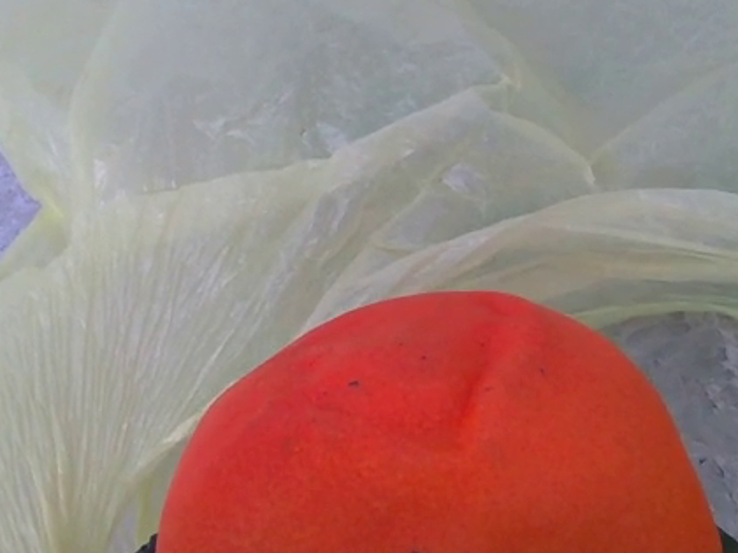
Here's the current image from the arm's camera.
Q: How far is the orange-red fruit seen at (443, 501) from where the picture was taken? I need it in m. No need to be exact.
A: 0.07 meters.
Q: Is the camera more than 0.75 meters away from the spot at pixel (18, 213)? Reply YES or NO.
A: NO
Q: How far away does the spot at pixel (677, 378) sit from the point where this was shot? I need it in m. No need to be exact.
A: I'd estimate 0.18 meters.
